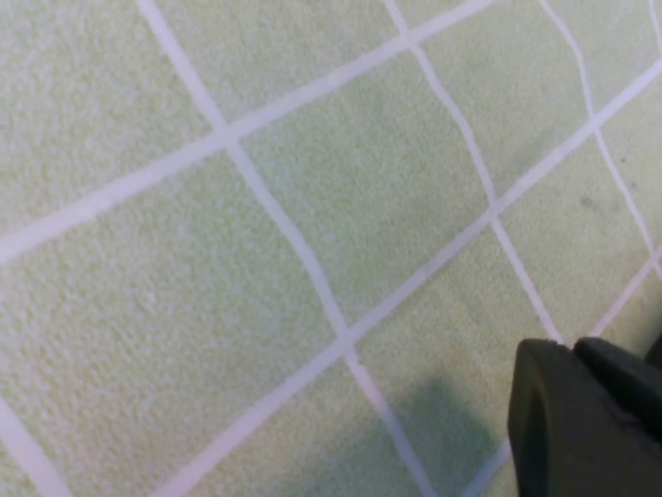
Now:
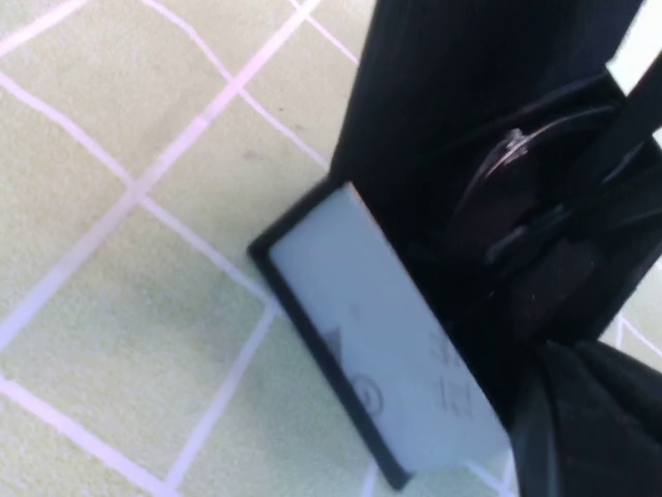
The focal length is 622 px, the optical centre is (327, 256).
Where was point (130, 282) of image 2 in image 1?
[467, 301]
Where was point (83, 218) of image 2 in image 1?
[450, 227]
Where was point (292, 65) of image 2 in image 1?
[643, 116]
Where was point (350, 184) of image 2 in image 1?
moved
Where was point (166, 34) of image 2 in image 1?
[558, 53]
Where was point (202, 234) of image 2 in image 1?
[530, 272]
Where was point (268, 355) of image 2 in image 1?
hidden
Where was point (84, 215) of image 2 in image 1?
[452, 224]
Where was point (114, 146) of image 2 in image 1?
[490, 160]
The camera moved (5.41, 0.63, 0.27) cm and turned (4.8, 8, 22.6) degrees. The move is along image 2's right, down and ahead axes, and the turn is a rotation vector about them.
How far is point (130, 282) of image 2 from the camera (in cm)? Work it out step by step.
In image 1: (467, 301)
Lens distortion: small
With the camera's turn undone = (467, 301) rotated by (-4.8, -8, -22.6) degrees = (397, 311)
Shift in x = 397 − 130 = 267 px
Pixels from centre = 397 − 327 = 70 px
Depth = (focal length × move right − pixels from centre × move ahead) ÷ shift = (622 × 5.41 − 70 × 0.27) ÷ 267 = (3365.02 − 18.9) ÷ 267 = 3346.12 ÷ 267 = 12.5 cm
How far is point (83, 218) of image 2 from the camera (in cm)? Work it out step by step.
In image 1: (450, 227)
Lens distortion: small
With the camera's turn undone = (450, 227) rotated by (-4.8, -8, -22.6) degrees = (354, 250)
Shift in x = 354 − 83 = 271 px
Pixels from centre = 354 − 327 = 27 px
Depth = (focal length × move right − pixels from centre × move ahead) ÷ shift = (622 × 5.41 − 27 × 0.27) ÷ 271 = (3365.02 − 7.29) ÷ 271 = 3357.73 ÷ 271 = 12.4 cm
